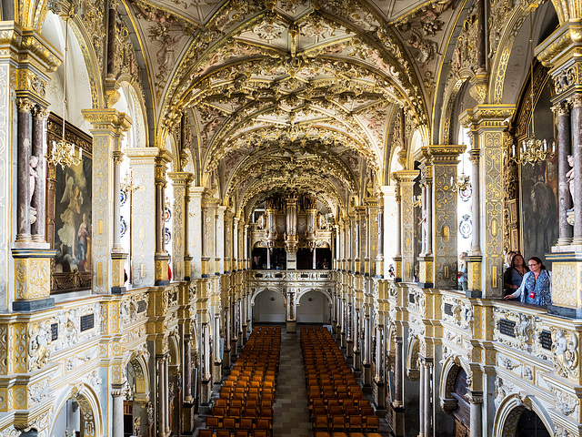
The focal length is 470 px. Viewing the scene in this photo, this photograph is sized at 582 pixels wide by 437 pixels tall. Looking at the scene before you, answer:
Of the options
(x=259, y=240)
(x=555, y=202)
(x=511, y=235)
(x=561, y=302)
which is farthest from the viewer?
(x=259, y=240)

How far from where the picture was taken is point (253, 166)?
2781 cm

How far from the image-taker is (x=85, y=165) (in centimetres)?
1173

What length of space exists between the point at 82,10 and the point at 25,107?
3205 mm

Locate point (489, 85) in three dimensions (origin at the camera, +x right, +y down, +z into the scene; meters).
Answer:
(3.56, -2.39, 8.44)

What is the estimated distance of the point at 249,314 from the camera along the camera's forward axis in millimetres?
39656

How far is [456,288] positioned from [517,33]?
19.0 feet

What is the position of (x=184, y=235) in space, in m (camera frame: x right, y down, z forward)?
(-3.45, 0.54, 15.18)

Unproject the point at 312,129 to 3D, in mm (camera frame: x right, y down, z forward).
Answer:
(941, -3905, 20734)

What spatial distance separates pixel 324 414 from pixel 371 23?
1300cm

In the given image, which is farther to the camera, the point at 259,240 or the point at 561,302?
the point at 259,240

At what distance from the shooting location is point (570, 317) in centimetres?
543

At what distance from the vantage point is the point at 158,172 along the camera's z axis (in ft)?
39.3

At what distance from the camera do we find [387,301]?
16.8 metres

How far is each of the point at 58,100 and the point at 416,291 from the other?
10.00 metres

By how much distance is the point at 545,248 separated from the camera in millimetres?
10734

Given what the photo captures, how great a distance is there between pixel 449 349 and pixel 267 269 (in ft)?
107

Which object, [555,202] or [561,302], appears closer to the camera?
[561,302]

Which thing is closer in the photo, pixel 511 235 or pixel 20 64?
pixel 20 64

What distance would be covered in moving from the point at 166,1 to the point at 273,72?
514 centimetres

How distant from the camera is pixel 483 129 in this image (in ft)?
28.0

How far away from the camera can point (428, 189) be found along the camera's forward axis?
1164 centimetres

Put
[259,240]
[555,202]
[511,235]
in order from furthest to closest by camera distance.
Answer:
[259,240], [511,235], [555,202]
